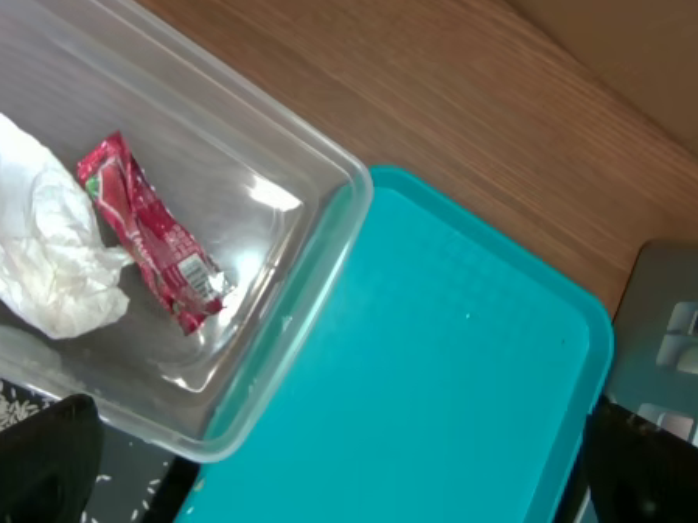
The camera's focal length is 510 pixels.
Prompt: To centre the red wrapper, which direction would be productive to pan, left or right?
Response: Left.

Prompt: Mirror this picture across its horizontal midline: is the red wrapper now left or right of centre?
Response: Left.

